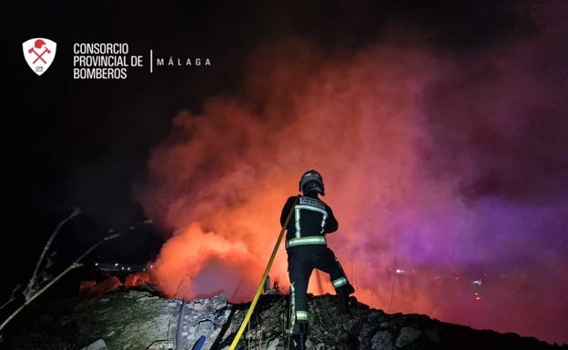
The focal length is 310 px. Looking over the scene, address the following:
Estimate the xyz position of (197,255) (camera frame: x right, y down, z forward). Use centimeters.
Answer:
(-356, 328, 1273)

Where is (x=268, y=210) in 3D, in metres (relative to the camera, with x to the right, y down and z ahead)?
(-0.83, 1.85, 16.20)

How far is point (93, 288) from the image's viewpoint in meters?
7.28

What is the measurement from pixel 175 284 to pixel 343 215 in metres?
12.5

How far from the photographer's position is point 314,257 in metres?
4.16

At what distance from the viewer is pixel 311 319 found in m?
4.61

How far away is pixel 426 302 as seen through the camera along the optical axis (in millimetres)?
31453

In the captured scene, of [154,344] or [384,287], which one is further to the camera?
[384,287]

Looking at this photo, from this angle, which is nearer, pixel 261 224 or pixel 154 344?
pixel 154 344

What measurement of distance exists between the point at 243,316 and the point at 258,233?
10.5 m

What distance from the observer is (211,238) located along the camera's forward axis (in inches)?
535

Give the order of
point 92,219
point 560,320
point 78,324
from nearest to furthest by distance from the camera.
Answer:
point 78,324, point 92,219, point 560,320

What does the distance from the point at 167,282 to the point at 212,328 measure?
650 centimetres

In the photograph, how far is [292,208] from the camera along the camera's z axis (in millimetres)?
4285

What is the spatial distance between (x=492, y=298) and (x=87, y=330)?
57.5 metres

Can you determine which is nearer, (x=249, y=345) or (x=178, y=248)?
(x=249, y=345)

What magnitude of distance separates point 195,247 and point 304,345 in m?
9.94

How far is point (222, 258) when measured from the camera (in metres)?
13.4

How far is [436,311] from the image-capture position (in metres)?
37.6

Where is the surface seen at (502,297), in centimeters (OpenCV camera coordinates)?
(3395, 1906, 4816)

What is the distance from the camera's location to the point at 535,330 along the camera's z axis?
1869 inches

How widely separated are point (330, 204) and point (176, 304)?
1529 cm

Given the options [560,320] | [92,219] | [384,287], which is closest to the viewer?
[384,287]
